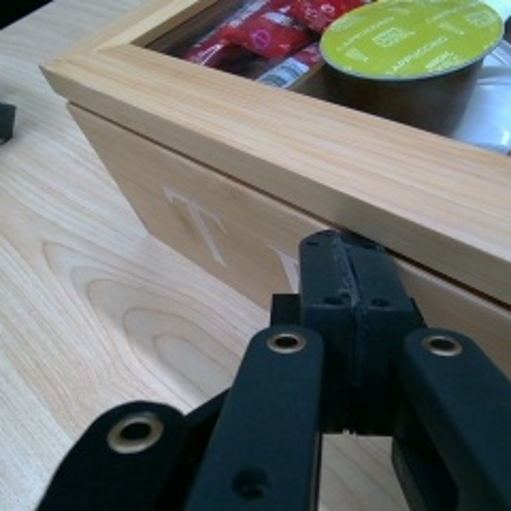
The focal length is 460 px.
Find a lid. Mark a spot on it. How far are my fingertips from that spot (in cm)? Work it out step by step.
Where the fingertips would meet: pixel (335, 282), depth: about 11.2 cm
Lid: pixel (394, 39), depth: about 13.4 cm
Ahead = object depth - fingertip depth = 13.4 - 11.2 = 2.2 cm
Right of the fingertips: about 1.9 cm
Down from the fingertips: about -6.9 cm
Straight-line distance = sqrt(ahead^2 + right^2 + down^2) = sqrt(2.2^2 + 1.9^2 + (-6.9)^2) = 7.5 cm
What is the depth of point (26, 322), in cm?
20.8
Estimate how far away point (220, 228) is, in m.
0.16
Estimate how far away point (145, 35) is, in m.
0.16
